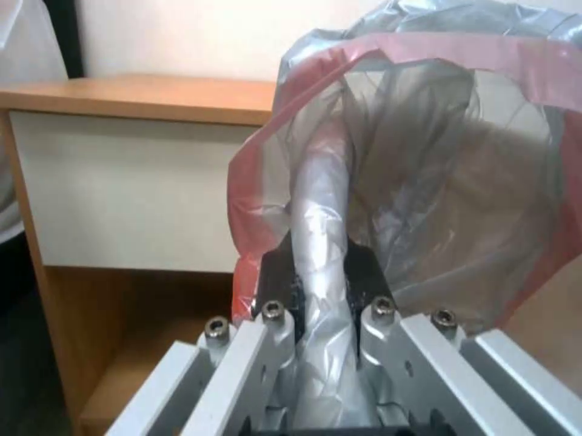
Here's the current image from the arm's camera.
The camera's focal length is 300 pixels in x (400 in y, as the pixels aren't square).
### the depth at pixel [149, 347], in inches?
23.5 inches

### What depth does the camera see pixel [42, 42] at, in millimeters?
480 millimeters

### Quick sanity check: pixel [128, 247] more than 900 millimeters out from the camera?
nope

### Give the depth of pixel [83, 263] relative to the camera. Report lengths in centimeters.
38.4 centimeters

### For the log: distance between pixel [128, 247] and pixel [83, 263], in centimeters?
6.4 centimeters

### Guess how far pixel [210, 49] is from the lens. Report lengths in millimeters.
608 millimeters

